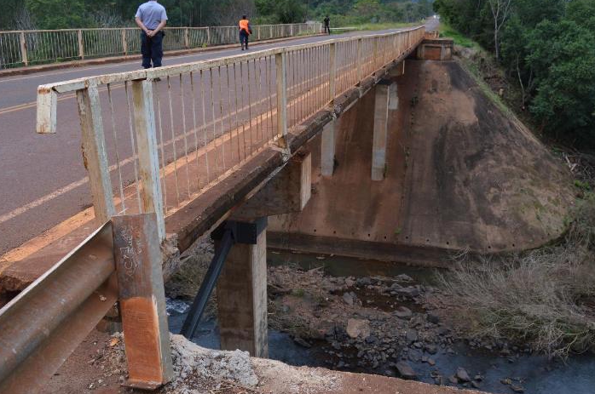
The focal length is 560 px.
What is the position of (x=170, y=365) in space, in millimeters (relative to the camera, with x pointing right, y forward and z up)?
(-765, 3366, -1014)

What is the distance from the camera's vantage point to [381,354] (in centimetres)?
1223

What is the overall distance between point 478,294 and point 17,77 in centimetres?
1299

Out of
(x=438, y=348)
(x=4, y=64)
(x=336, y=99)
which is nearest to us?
(x=336, y=99)

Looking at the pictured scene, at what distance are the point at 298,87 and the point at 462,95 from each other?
53.9 feet

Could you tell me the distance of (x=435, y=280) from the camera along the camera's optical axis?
16.8 metres

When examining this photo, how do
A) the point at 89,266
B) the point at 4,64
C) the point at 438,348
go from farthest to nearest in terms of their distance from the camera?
the point at 4,64
the point at 438,348
the point at 89,266

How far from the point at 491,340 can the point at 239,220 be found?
7.34 metres

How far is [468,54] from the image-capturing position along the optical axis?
102 feet

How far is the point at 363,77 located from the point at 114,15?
3690cm

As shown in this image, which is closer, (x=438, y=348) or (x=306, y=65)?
(x=306, y=65)

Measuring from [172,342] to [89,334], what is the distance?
0.64 m

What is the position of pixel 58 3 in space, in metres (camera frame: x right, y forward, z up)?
(-12.88, 30.39, 10.43)

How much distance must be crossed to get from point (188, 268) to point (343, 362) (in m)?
5.49

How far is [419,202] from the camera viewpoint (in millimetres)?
19074

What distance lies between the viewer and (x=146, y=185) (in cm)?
346

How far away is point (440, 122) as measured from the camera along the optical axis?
2127 cm

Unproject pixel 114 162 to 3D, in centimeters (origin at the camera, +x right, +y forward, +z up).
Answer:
(-202, 622, 38)

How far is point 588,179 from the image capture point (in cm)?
2330

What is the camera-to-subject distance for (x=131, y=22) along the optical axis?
144 ft

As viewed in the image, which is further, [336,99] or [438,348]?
[438,348]

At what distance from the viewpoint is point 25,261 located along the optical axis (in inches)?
137
